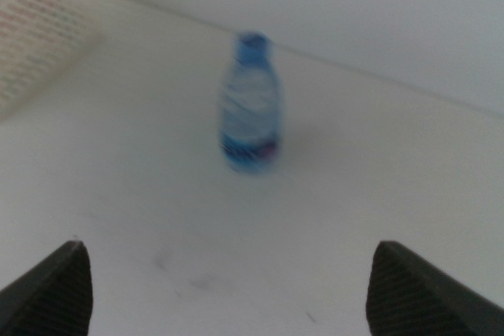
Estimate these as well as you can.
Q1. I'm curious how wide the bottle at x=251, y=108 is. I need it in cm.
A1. About 6.2 centimeters.

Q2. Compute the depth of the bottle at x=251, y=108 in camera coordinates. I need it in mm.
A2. About 448 millimeters.

